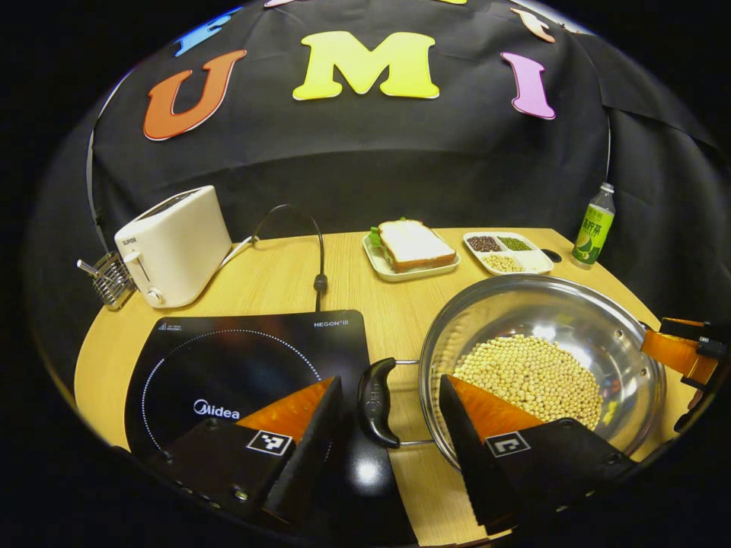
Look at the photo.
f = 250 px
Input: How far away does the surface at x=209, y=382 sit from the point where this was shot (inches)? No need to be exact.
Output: 6 in
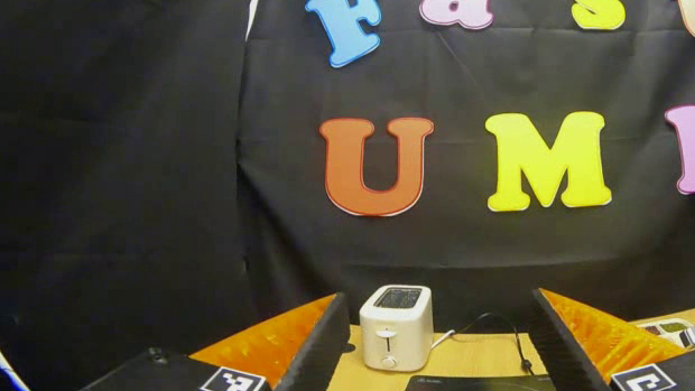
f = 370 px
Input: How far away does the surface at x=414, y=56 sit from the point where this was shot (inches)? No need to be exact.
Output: 37 in
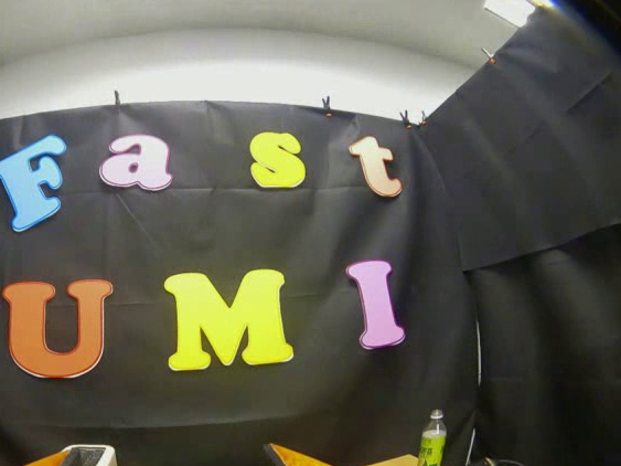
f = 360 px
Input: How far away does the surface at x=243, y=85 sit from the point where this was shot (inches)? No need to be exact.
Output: 56 in
